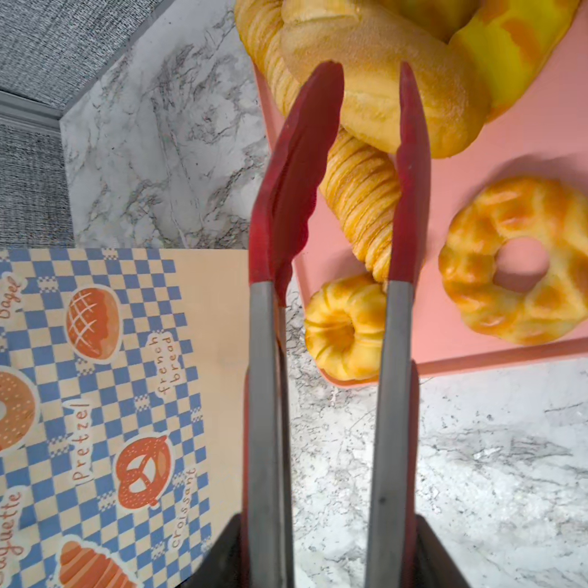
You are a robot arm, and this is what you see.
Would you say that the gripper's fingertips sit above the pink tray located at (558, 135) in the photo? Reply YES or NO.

NO

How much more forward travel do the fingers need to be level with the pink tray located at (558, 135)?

about 20.7 cm

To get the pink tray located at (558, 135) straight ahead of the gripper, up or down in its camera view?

up

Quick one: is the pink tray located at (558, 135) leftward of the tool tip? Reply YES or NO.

NO

